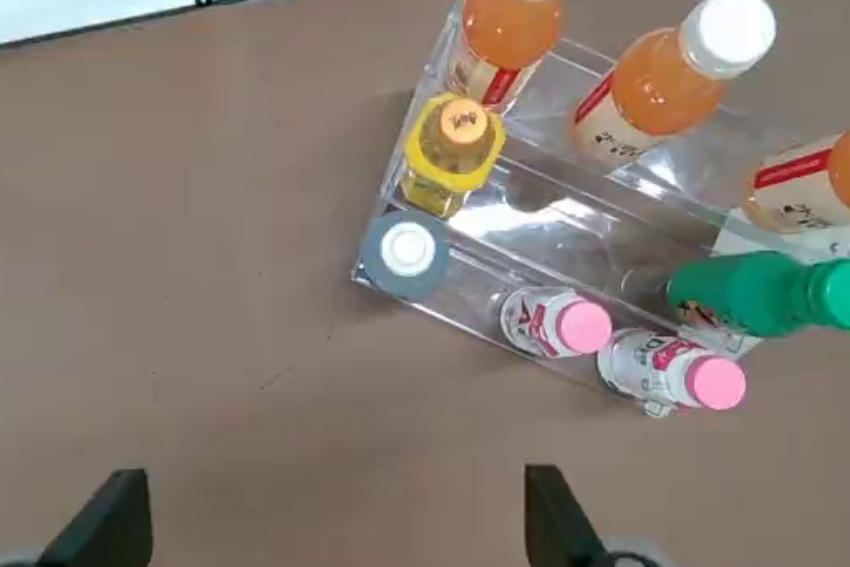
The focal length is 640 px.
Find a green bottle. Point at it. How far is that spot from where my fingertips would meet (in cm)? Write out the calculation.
Where the fingertips would meet: pixel (343, 471), depth ≈ 15.6 cm
Green bottle: pixel (764, 294), depth ≈ 45.2 cm
Forward = object depth - fingertip depth = 45.2 - 15.6 = 29.6 cm
Right of the fingertips ≈ 28.3 cm
Down from the fingertips ≈ -2.1 cm
Total distance = √(forward² + right² + down²) = √(29.6² + 28.3² + (-2.1)²) = 41.0 cm
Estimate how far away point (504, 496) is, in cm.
66.7
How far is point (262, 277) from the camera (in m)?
0.689
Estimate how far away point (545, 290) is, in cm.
57.5
